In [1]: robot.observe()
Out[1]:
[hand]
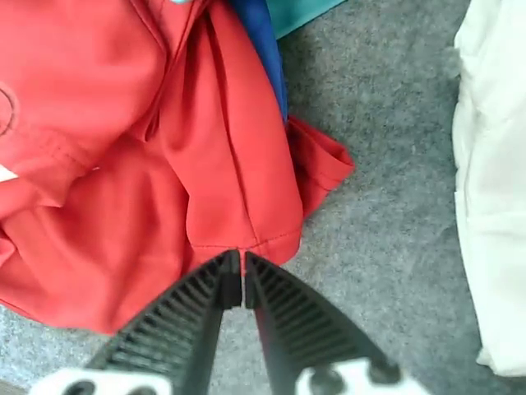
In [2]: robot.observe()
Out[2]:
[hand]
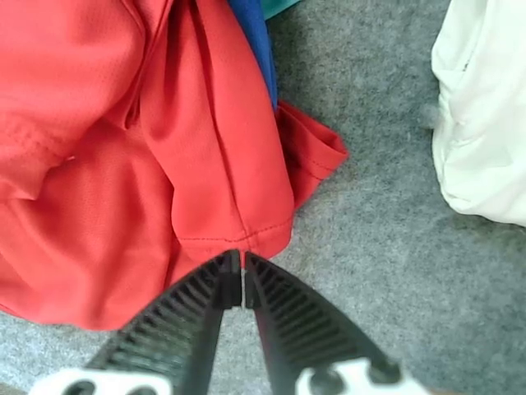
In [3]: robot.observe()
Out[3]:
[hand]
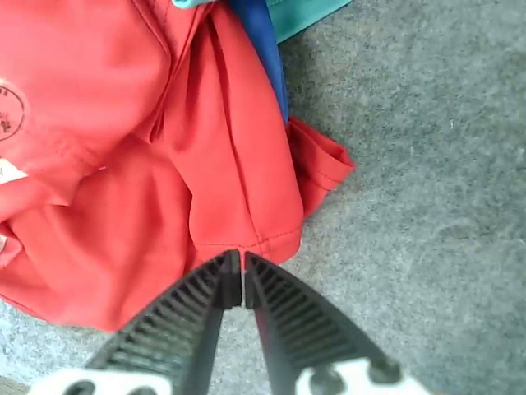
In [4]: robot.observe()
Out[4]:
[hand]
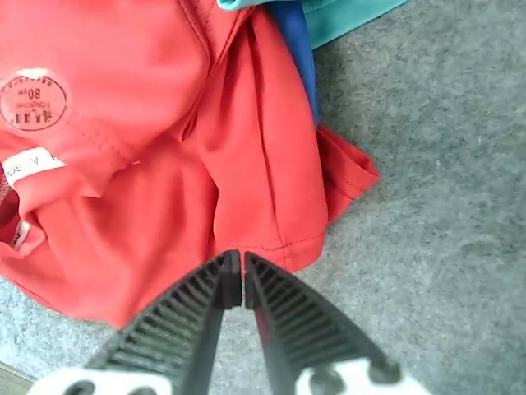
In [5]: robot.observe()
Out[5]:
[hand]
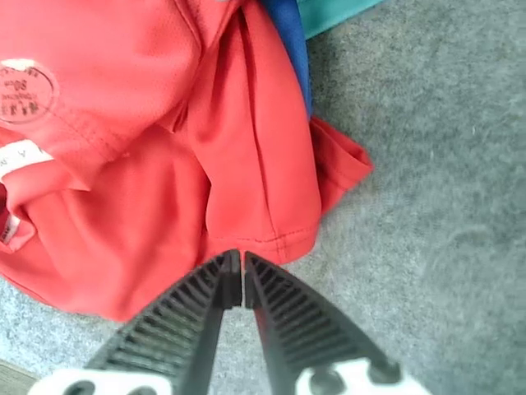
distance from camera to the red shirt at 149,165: 18.0 cm
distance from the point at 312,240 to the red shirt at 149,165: 9.1 cm
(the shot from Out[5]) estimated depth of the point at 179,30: 14.2 cm
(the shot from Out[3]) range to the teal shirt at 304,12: 20.6 cm
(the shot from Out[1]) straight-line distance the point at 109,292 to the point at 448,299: 18.9 cm
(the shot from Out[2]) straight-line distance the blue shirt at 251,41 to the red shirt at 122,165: 7.9 cm
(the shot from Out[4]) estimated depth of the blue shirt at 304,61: 17.8 cm
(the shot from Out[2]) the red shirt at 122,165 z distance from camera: 16.8 cm
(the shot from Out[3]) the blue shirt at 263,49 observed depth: 17.6 cm
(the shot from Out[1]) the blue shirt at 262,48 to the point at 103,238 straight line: 11.9 cm
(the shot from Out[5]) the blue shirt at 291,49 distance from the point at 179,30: 5.6 cm
